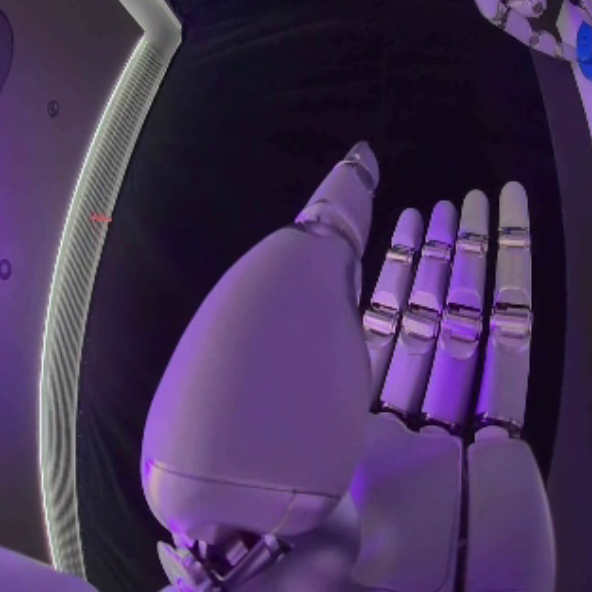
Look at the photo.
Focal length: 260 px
[request] how far between the spot at (299, 0) and the spot at (362, 14)
Report lengths in mm. Roughly is fine. Return JSON.
[reply] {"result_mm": 351}
[request] So how far away from us is the spot at (362, 14) in this picture (mm)? Roughly is fine. Return JSON.
[reply] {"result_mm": 750}
[request] Is the spot at (390, 125) further back in the scene than the spot at (210, 144)? Return JSON.
[reply] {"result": false}
[request] Please report the distance between the lens and the spot at (146, 174). Report lengths in mm. Roughly is fine. Return JSON.
[reply] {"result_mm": 1029}
[request] What depth does the camera see the spot at (275, 19) at (mm)? Roughly is fine. Return JSON.
[reply] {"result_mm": 916}
[request] Is the spot at (165, 152) out past 1800 mm from the camera? Return JSON.
[reply] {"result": false}
[request] How far does the spot at (146, 174) sit from the spot at (210, 144) (mm)? Roughly is fine. Return JSON.
[reply] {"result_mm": 380}
[request] How far from the camera would you say the spot at (299, 0) is (mm)? Roughly is fine. Return JSON.
[reply] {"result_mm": 885}
